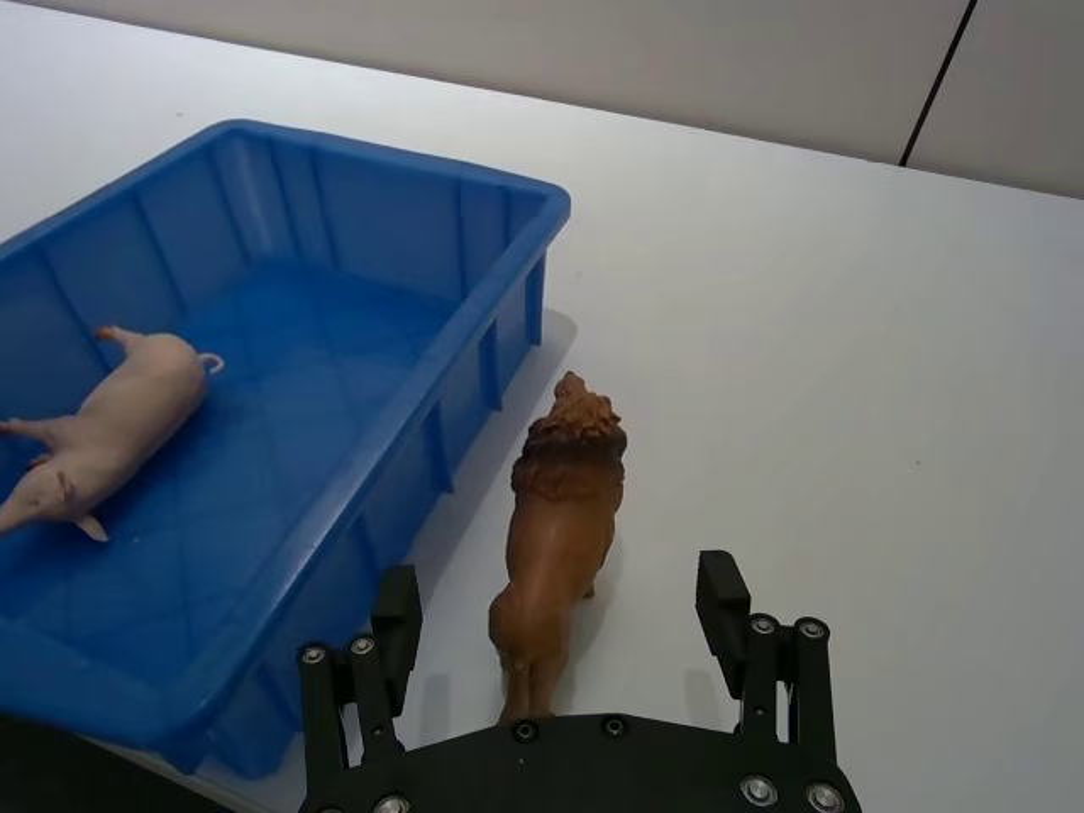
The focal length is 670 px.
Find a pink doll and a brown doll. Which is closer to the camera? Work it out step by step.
Pink doll: pixel (116, 425), depth ≈ 23.8 cm
Brown doll: pixel (556, 527), depth ≈ 18.7 cm
Depths: 18.7 < 23.8
Closer to the camera: brown doll
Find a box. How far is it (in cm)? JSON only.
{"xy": [376, 221], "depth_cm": 32.0}
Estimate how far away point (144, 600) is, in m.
0.224
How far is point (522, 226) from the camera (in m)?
0.294
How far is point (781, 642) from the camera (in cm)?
14.8
